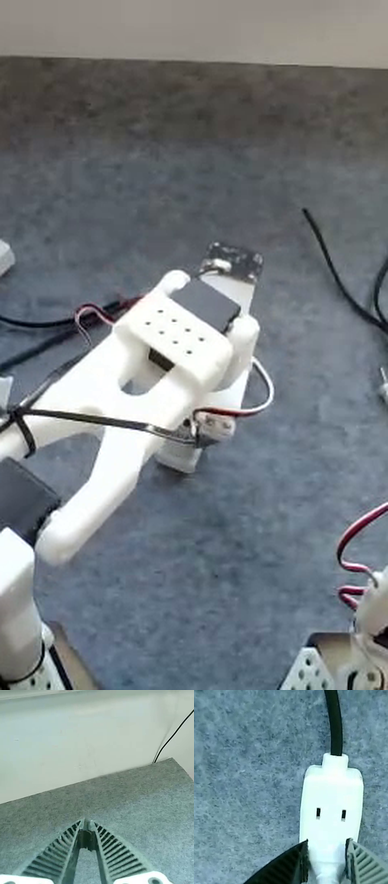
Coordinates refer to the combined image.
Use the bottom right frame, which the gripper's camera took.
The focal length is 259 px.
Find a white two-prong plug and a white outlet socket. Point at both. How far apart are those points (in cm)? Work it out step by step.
White two-prong plug: pixel (328, 876), depth ~ 12.3 cm
White outlet socket: pixel (332, 798), depth ~ 12.2 cm
Gap across the image ~ 3.7 cm
Depth gap = 12.3 - 12.2 = 0.1 cm
Straight-line distance = sqrt(gap across the image**2 + depth gap**2) = sqrt(3.7**2 + 0.1**2) = 3.7 cm
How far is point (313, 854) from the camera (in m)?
0.131
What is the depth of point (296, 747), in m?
0.117
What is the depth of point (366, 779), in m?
0.123
